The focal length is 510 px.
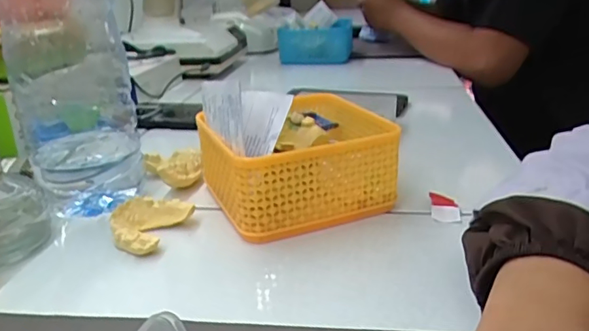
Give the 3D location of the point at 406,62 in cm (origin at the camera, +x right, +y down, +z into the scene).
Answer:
(19.2, -17.7, 87.3)

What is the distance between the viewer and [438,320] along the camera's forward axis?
0.273 meters

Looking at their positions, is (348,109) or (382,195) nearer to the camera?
(382,195)

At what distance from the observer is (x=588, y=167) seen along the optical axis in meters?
0.284

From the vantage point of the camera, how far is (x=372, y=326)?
0.266 meters

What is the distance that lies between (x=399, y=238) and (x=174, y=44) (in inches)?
22.61

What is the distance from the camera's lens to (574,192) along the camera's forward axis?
271 mm

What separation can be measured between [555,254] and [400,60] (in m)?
0.730

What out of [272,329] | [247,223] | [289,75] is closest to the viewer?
[272,329]

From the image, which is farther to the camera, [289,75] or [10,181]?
[289,75]

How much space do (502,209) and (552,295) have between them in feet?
0.234

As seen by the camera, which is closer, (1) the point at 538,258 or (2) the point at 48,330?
(1) the point at 538,258

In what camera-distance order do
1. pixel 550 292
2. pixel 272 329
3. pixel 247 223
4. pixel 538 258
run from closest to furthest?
pixel 550 292 < pixel 538 258 < pixel 272 329 < pixel 247 223

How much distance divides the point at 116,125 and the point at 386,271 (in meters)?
0.251

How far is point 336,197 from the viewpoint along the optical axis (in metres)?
0.364

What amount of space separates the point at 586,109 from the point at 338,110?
634 millimetres

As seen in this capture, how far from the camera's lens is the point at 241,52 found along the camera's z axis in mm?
1029

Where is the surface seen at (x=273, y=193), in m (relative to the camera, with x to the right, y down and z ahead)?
(-0.014, 0.019, 0.341)

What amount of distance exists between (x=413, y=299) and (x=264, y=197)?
11.5 centimetres

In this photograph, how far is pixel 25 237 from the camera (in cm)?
36.2

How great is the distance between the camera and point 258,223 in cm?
34.5

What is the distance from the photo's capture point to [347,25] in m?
0.873

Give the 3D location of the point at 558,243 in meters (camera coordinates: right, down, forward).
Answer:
(0.116, 0.034, 0.223)
